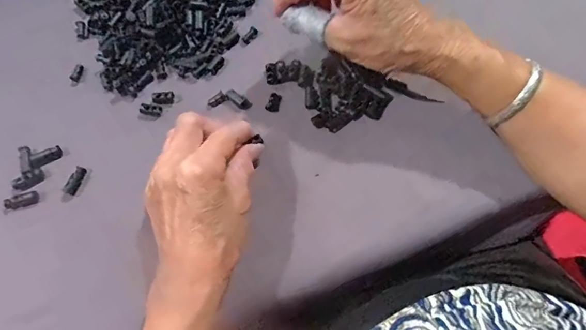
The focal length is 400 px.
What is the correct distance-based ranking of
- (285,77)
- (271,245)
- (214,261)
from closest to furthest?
(214,261) → (271,245) → (285,77)

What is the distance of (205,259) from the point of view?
256mm

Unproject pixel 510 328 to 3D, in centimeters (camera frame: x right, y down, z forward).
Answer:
(15.0, 11.3, 27.6)

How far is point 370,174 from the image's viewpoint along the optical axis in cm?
33.2

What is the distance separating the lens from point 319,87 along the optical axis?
0.35m

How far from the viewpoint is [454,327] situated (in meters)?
0.28

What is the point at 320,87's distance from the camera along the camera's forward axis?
34.9cm

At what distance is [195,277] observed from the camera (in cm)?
25.4

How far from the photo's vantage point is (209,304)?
0.25 metres

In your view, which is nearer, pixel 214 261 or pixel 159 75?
pixel 214 261

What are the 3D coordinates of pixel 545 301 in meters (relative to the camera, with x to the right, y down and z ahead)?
(0.195, 0.106, 0.309)

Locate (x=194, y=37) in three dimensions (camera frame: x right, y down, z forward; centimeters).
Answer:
(-9.1, -11.8, 36.9)

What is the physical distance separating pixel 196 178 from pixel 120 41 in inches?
7.43

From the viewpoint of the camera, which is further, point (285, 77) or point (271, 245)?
point (285, 77)

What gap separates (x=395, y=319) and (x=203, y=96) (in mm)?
242

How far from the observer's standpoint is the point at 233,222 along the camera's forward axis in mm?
271

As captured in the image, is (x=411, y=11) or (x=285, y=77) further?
(x=285, y=77)

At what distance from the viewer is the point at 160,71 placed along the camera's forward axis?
0.36m

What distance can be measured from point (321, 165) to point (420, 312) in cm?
13.3

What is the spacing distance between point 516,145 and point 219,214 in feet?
0.76

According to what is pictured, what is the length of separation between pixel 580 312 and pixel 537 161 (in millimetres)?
124

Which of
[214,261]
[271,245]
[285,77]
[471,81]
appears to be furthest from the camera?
[285,77]

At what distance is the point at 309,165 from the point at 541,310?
0.20m
